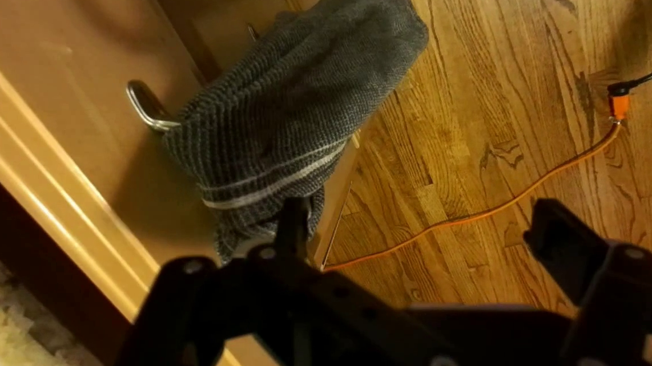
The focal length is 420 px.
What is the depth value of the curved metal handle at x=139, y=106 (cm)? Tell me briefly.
I'd say 22.0 centimetres.
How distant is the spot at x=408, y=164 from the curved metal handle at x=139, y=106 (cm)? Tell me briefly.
Around 94.5 centimetres, point to point.
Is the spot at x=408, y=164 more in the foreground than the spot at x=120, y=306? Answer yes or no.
No.
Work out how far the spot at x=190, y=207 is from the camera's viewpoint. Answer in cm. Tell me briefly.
The camera is 23.5 centimetres from the spot at x=190, y=207.
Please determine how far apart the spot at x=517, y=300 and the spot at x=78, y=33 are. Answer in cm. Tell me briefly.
About 132.7 centimetres.
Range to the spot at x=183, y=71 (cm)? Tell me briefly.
Its depth is about 26.1 centimetres.
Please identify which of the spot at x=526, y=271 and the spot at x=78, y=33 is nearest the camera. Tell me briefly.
The spot at x=78, y=33 is the nearer one.
